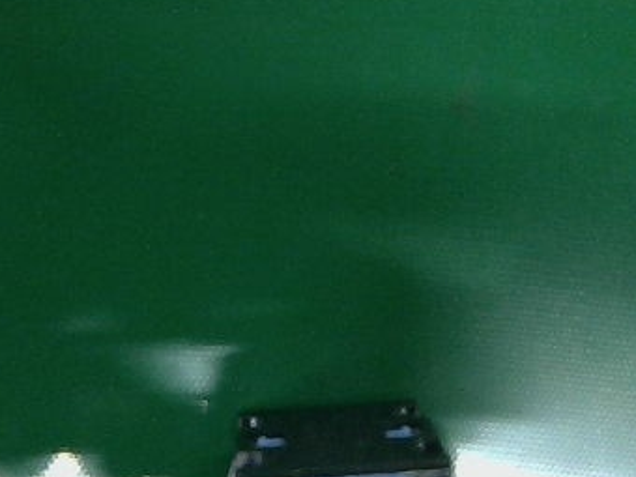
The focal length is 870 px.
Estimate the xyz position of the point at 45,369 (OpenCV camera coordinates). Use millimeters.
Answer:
(-51, 25, 162)

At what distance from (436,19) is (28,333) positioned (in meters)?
0.10

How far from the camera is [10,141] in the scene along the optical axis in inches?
6.06

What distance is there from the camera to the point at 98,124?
0.509 feet

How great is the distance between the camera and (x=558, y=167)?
16.5 cm

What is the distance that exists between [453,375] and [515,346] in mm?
13

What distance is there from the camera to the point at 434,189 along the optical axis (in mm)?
164

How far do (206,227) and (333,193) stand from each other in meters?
0.02

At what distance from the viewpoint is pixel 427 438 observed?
14.8cm

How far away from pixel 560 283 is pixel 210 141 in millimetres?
72

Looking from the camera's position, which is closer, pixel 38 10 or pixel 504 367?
pixel 38 10

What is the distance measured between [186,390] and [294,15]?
7.3 cm

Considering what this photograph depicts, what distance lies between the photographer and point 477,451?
0.569 ft

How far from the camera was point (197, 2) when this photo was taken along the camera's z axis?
15.3 centimetres

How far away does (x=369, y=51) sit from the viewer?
15.8 centimetres

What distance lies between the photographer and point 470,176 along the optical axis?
164 mm

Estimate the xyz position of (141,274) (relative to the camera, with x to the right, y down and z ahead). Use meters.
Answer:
(-0.033, 0.007, 0.161)

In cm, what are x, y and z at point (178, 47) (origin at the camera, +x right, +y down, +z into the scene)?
(-2.5, -3.4, 15.4)

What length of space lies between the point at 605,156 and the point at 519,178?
17 mm
